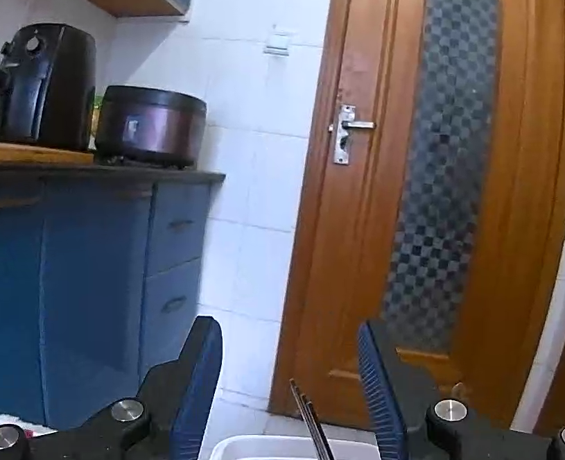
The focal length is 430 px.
I want the depth gap: how far behind the point at [100, 273] is the point at [132, 20] in m? A rough figure will do.
=> 0.6 metres behind.
Depth estimate for the point at [369, 457], please. Report lengths in m. A rough figure will do.
=> Looks like 0.3 metres.
How far from the camera would you say the point at [276, 418] is in m? A rough figure will do.
=> Roughly 1.4 metres from the viewpoint.
Need depth of the point at [519, 370] from the camera. Report lengths in m. A rough figure will do.
=> Around 1.2 metres.
distance camera the point at [419, 279]
Report lengths in m. A rough figure will do.
=> It's roughly 1.3 metres from the lens.
